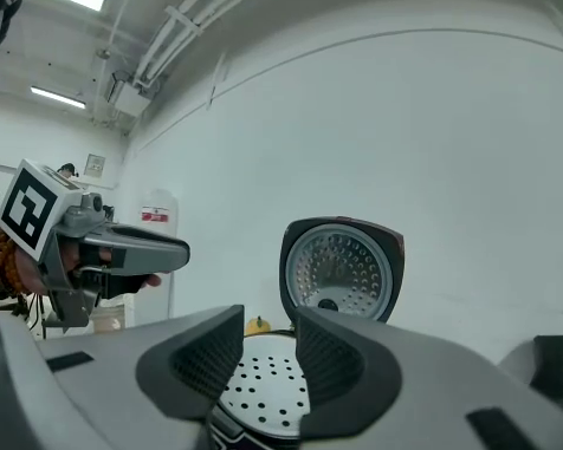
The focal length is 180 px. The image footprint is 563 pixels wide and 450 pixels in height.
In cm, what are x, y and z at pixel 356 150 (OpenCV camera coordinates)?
(28.5, -27.5, 61.6)

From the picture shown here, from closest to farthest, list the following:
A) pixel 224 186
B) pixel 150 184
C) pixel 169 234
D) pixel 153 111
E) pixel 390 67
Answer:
pixel 390 67 → pixel 224 186 → pixel 169 234 → pixel 150 184 → pixel 153 111

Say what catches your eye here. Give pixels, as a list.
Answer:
- tray (266, 391)

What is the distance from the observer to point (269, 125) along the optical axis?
0.86m

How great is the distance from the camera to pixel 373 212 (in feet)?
1.86

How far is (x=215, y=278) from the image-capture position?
0.94 metres

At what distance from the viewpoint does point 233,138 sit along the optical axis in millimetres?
1010

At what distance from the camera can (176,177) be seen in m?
1.38

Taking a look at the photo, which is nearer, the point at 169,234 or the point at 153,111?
the point at 169,234

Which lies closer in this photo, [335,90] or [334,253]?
[334,253]

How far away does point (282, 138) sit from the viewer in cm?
80.8

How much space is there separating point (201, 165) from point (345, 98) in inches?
39.91

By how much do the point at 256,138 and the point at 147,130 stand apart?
3025 millimetres

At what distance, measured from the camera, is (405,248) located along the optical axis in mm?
500

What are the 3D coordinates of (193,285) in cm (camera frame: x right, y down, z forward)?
(-56.7, 40.1, 105.3)

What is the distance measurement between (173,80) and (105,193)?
3616 mm

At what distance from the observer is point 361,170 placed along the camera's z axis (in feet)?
1.97

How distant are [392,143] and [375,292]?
0.52 meters
